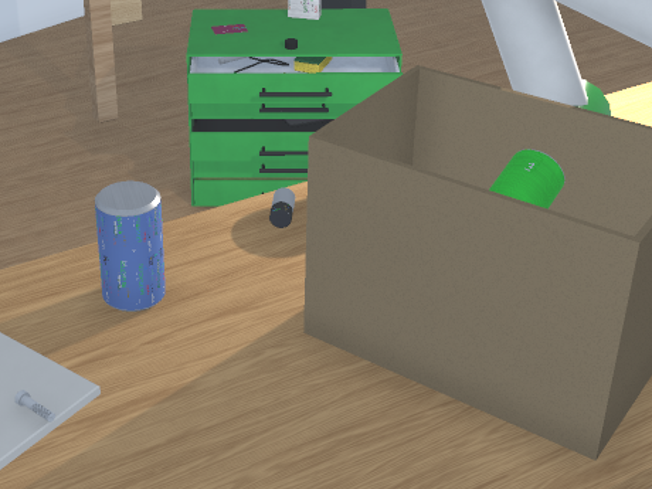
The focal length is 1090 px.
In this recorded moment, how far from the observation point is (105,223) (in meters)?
1.062

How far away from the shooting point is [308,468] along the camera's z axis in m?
0.942

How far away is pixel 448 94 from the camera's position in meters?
1.113

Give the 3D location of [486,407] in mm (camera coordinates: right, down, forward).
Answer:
(143, 146, 1009)

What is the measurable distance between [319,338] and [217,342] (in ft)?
0.331

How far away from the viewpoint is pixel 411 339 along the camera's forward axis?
1.023 meters

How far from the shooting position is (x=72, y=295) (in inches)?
44.81

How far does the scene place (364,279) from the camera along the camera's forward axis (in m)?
1.022

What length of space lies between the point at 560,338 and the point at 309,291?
0.254m

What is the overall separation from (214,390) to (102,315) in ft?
0.545

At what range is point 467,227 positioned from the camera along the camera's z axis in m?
0.931

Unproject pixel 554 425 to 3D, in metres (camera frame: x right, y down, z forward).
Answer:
(0.196, 0.156, 0.975)

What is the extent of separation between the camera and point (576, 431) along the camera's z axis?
37.97 inches

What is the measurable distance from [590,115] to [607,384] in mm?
262
